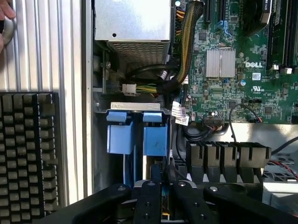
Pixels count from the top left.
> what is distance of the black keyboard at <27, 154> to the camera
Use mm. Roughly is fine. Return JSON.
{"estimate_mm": 303}
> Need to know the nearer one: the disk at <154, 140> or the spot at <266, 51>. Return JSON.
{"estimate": "disk at <154, 140>"}
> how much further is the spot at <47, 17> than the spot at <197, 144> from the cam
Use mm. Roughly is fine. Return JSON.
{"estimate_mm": 83}
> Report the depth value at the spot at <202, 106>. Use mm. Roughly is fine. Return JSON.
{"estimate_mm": 299}
